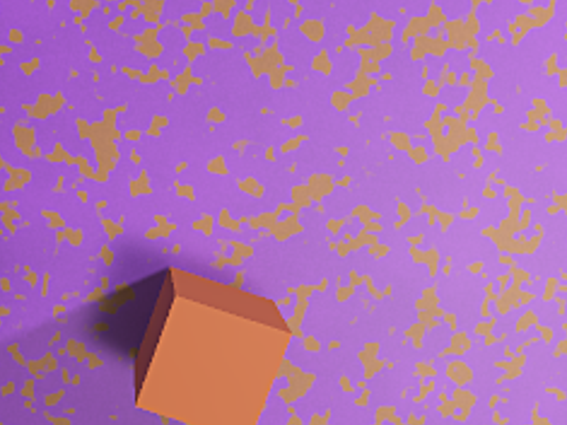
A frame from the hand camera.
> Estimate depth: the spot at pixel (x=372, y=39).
Maybe 0.228 m.
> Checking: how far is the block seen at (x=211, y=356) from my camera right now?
About 0.208 m from the camera.
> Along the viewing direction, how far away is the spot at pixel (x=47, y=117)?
Approximately 0.219 m.
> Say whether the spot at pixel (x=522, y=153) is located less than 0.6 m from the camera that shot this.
Yes
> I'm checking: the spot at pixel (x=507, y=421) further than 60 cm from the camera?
No
